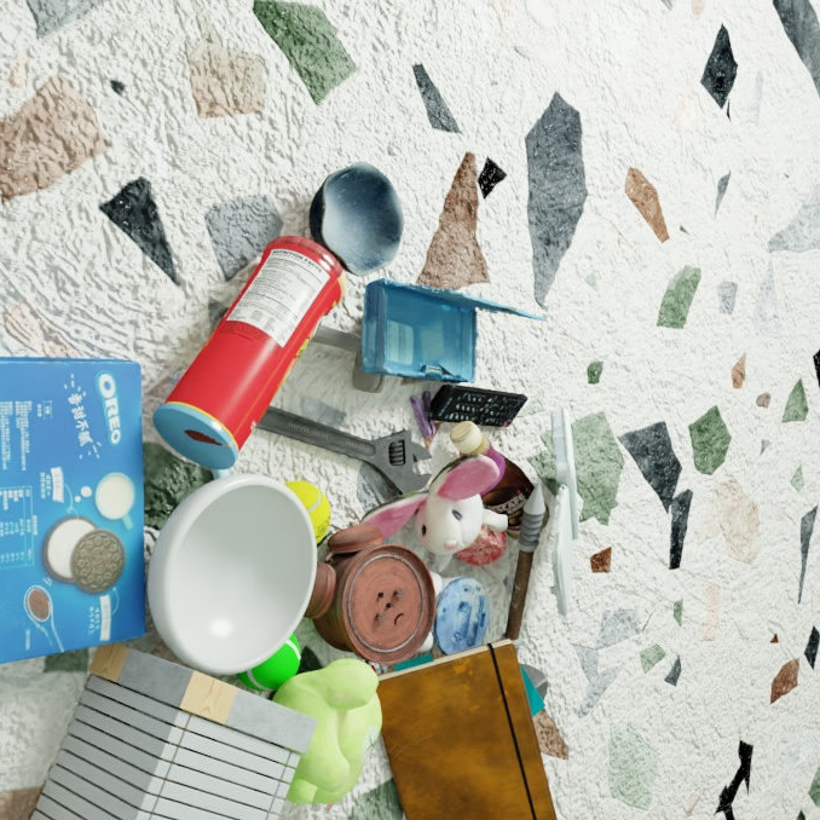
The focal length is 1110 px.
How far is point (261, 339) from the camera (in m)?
0.951
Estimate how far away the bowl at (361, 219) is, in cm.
109.5
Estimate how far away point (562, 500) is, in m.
1.236
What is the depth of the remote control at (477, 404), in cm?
124.4
